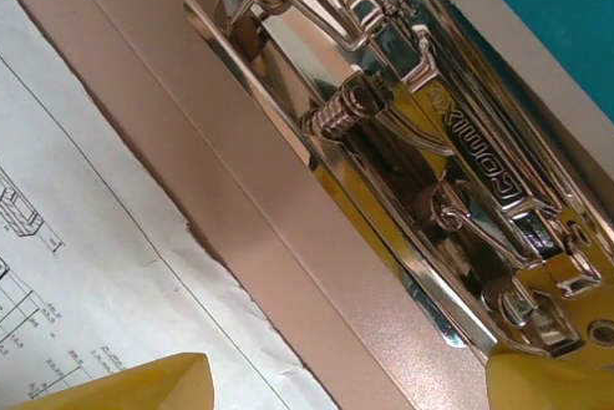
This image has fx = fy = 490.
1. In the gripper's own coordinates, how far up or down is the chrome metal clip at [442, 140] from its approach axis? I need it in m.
For the arm to point straight at the chrome metal clip at [442, 140], its up/down shift in the gripper frame is 0.044 m up.
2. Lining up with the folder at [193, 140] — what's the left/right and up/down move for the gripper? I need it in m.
The offset is 0.033 m left and 0.037 m up.
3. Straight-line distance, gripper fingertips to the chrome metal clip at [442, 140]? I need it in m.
Estimated at 0.047 m.
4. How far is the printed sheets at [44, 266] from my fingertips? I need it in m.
I'd put it at 0.099 m.
